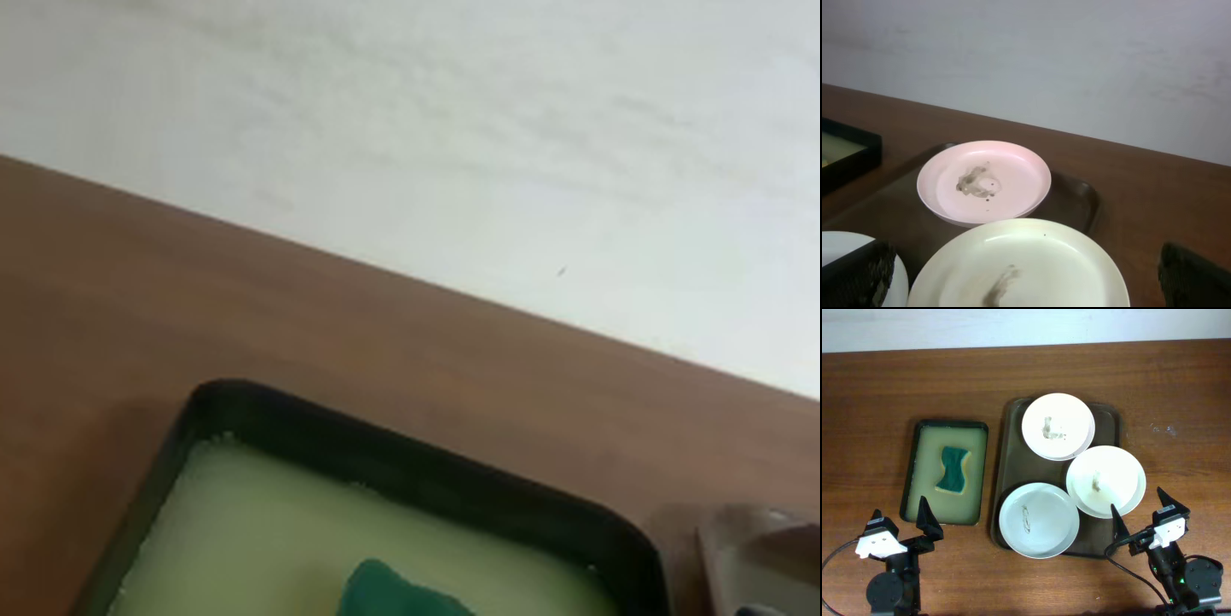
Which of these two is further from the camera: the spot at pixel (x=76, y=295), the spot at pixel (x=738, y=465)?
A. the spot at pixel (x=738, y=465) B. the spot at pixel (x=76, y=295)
A.
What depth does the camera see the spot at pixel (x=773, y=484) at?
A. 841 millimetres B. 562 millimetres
B.
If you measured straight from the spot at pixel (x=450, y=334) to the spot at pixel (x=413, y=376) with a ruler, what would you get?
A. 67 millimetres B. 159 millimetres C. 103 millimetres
A.
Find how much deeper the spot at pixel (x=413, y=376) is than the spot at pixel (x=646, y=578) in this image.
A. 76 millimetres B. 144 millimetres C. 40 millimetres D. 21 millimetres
B.
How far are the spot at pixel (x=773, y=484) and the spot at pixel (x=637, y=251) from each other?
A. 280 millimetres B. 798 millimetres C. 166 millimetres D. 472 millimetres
C.
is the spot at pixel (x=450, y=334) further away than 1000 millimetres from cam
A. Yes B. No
B.
